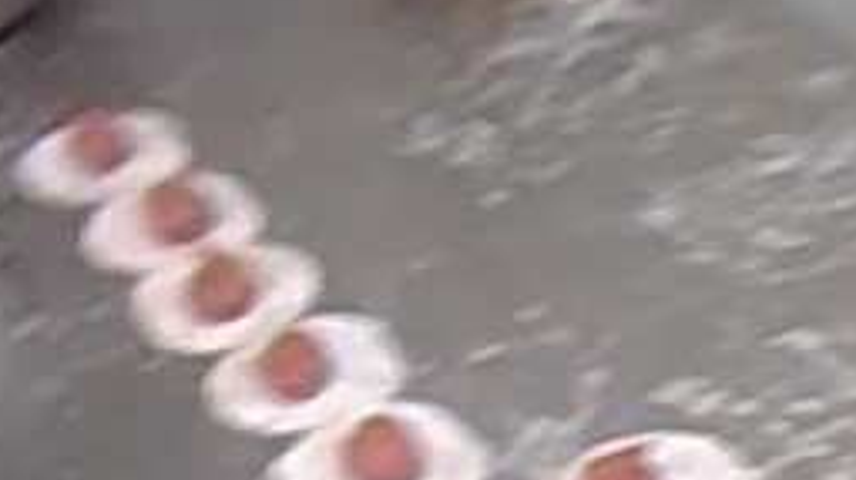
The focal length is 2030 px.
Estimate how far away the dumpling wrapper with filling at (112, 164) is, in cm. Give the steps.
Opposite edges: (18, 187), (180, 124)
Real size ≈ 9.3 cm
Apparent size = sqrt((180 - 18)^2 + (187 - 124)^2) = 174 px
Distance = focal length * real size / apparent size = 2030 * 9.3 / 174 = 108.5 cm
